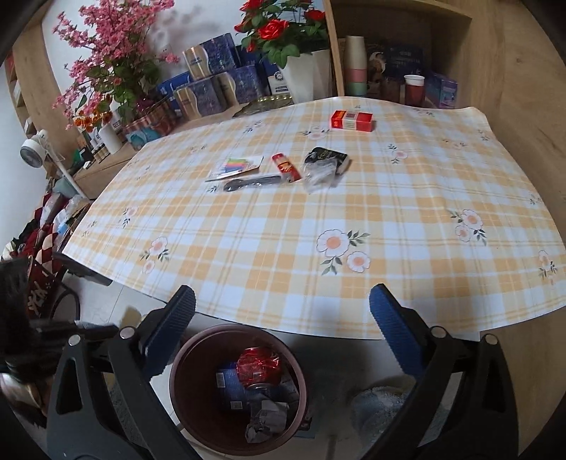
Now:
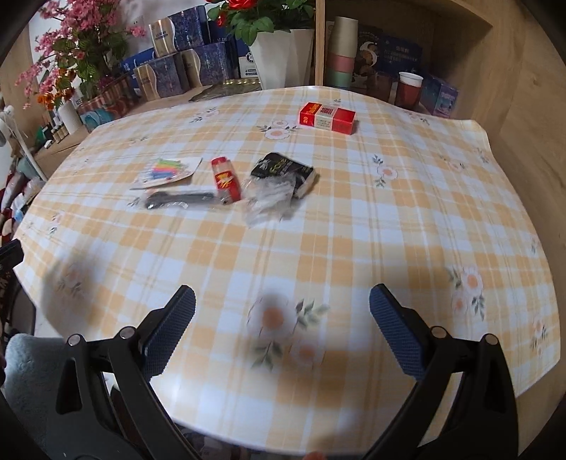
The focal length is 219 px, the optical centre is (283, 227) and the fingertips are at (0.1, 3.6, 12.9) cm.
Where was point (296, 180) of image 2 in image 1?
[337, 162]
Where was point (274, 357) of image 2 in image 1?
[337, 265]
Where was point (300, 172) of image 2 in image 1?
[339, 157]
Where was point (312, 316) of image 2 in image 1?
[359, 239]
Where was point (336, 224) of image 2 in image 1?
[367, 187]
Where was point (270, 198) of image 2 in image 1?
[322, 173]
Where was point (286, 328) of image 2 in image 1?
[342, 247]
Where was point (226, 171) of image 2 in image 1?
[285, 162]
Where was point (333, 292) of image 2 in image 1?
[370, 225]
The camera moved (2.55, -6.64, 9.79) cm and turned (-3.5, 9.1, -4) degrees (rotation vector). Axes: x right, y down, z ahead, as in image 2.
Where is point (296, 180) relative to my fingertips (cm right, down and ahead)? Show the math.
In image 1: (337, 162)
Lens distortion: too large to triangulate
Depth: about 22.7 cm
Right of the camera = (x - centre x) * depth / focal length = (296 - 283) * 22.7 / 219 = 1.3 cm
Down from the camera = (y - centre y) * depth / focal length = (180 - 227) * 22.7 / 219 = -4.9 cm
Offset = (right, down, depth) - fingertips = (1.3, -4.9, 22.7) - (0.1, 3.6, 12.9) = (1.2, -8.5, 9.8) cm
Would the fingertips close on that exact spot? no
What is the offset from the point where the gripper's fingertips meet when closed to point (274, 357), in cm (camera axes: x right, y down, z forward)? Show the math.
In image 1: (337, 265)
Lens distortion: too large to triangulate
Depth: about 14.2 cm
Right of the camera: about -0.7 cm
Down from the camera: about 9.8 cm
Offset = (right, down, depth) - fingertips = (-0.7, 9.8, 14.2) - (0.1, 3.6, 12.9) = (-0.8, 6.2, 1.3) cm
Would the fingertips close on that exact spot? no
